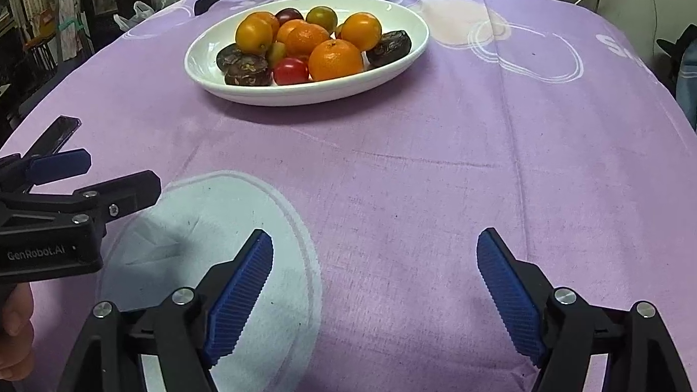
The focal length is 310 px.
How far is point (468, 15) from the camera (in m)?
0.395
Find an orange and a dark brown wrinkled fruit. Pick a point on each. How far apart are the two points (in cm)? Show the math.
Orange: at (333, 60), depth ≈ 23.8 cm
Dark brown wrinkled fruit: at (228, 55), depth ≈ 27.3 cm
Difference across the image ≈ 11.3 cm
Depth difference = 27.3 - 23.8 = 3.5 cm
Total distance = √(difference across the image² + depth difference²) = √(11.3² + 3.5²) = 11.8 cm
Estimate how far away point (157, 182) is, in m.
0.133
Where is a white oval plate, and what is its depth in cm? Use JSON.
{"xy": [200, 57], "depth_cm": 28.7}
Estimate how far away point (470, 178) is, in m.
0.201
